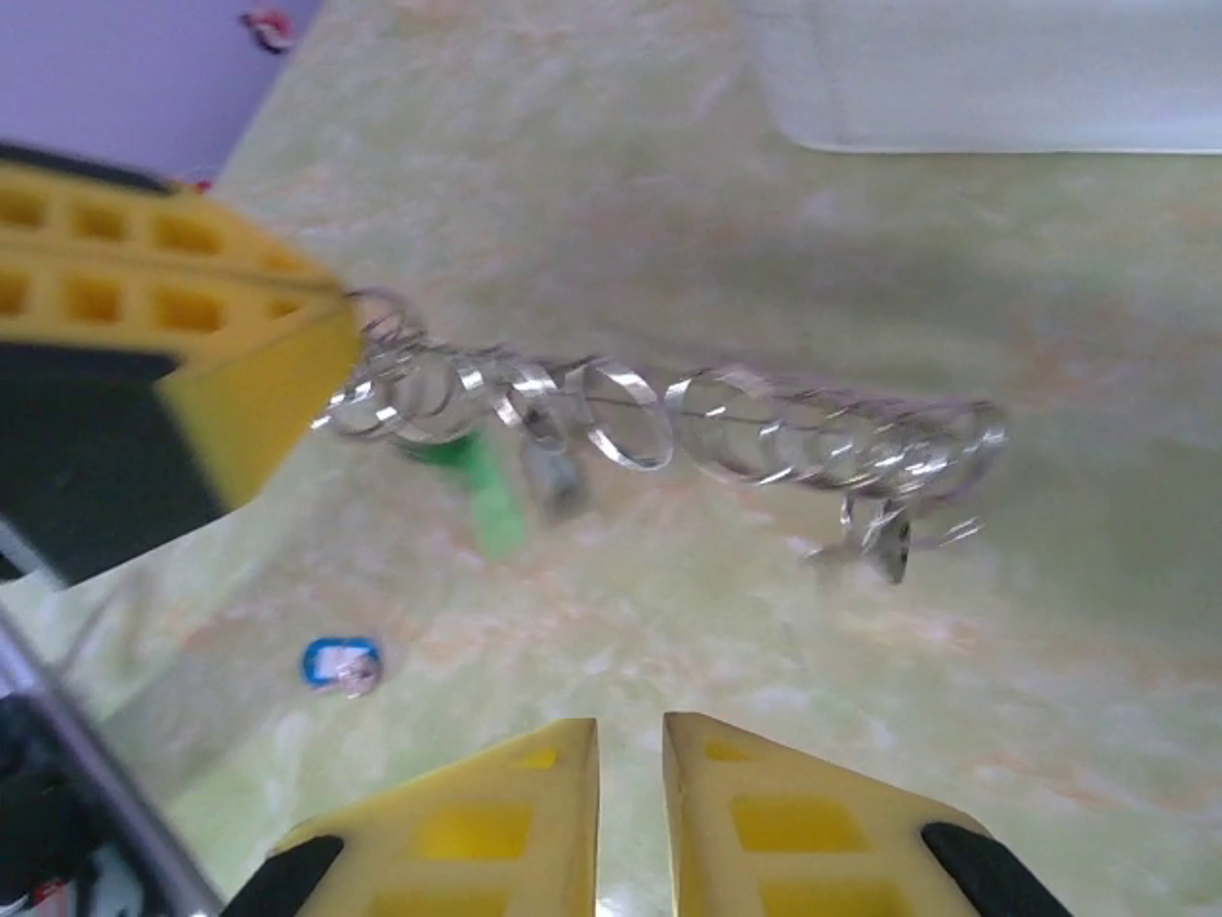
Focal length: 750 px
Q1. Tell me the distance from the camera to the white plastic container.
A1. 11.1 inches from the camera.

